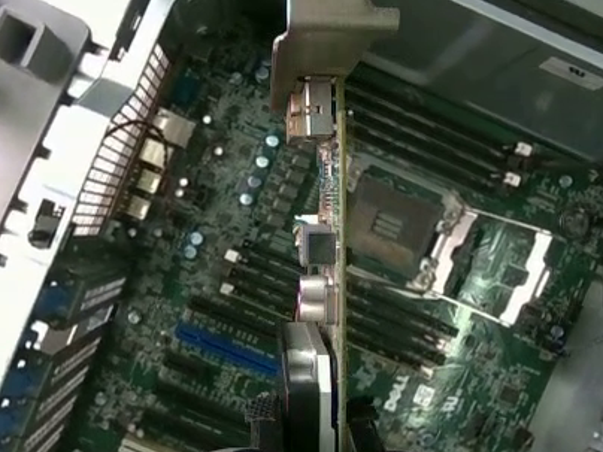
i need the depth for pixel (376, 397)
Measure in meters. 0.389 m.
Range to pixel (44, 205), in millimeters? 233 mm.
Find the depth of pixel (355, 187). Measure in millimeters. 387 mm.
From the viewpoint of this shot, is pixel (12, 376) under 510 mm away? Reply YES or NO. YES.
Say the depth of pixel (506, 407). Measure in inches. 15.6 in.
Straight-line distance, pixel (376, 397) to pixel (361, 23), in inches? 12.1 in.
